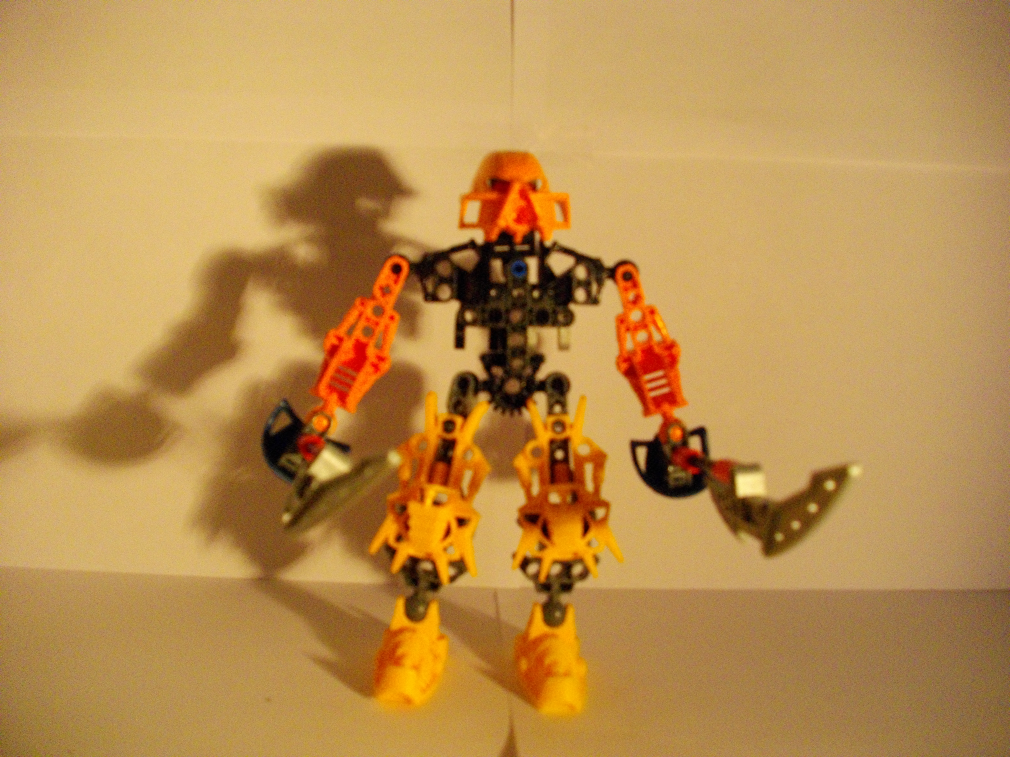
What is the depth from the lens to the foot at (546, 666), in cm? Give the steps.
Opposite edges: (538, 603), (552, 715)
Physical span across the view ≈ 3.8 cm
Span in pixels = √((552 − 538)² + (715 − 603)²) = 113 px
Focal length ≈ 930 px
Distance = focal length × physical span / span in pixels = 930 × 3.8 / 113 = 31.3 cm
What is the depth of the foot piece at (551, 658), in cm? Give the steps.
Opposite edges: (568, 604), (567, 715)
Physical span across the view ≈ 3.7 cm
Span in pixels = √((568 − 567)² + (715 − 604)²) = 111 px
Distance = focal length × physical span / span in pixels = 930 × 3.7 / 111 = 31.0 cm
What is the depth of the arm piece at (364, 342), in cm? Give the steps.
Opposite edges: (401, 256), (317, 430)
Physical span across the view ≈ 6.6 cm
Span in pixels = √((401 − 317)² + (430 − 256)²) = 193 px
Distance = focal length × physical span / span in pixels = 930 × 6.6 / 193 = 31.8 cm
